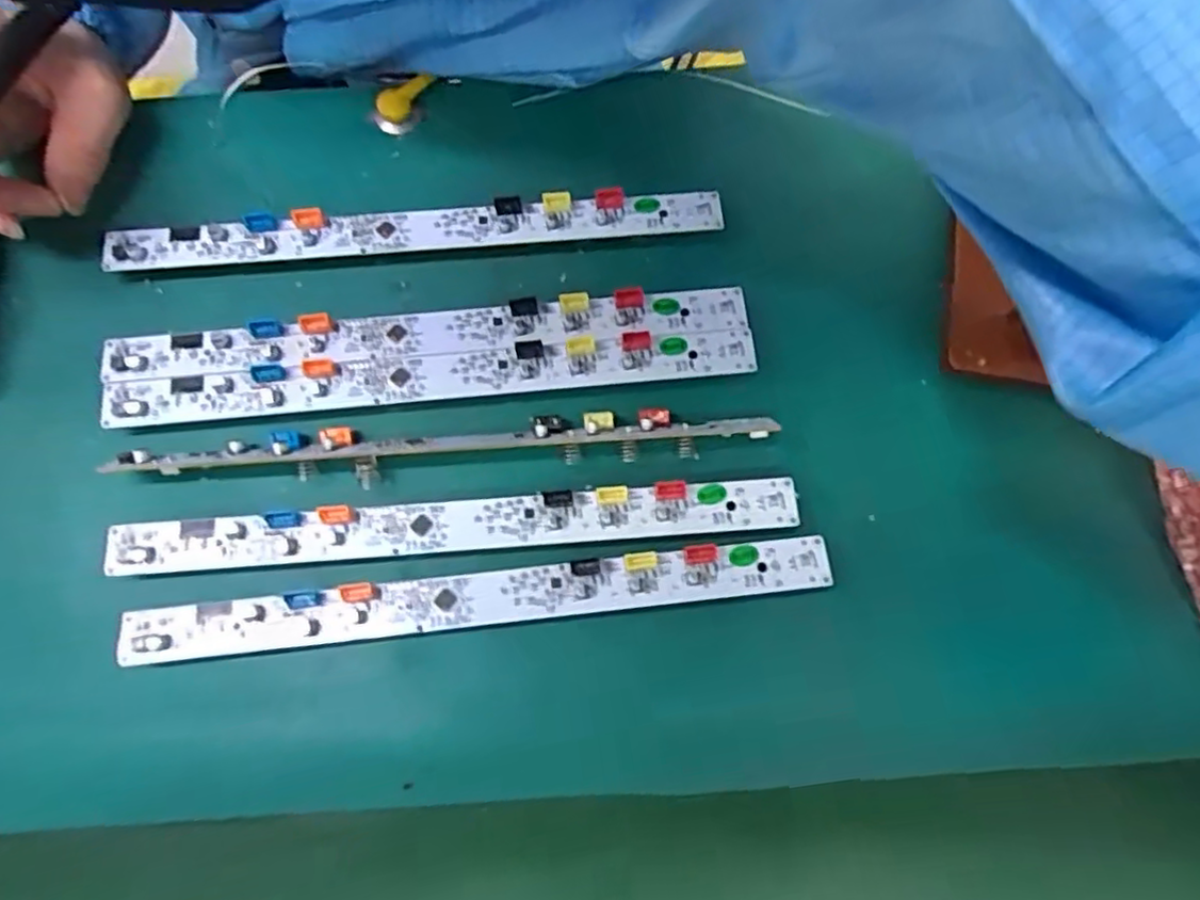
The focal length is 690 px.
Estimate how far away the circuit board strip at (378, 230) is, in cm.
33.0
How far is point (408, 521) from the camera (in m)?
0.289
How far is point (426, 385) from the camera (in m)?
0.306
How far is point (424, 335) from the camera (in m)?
0.311
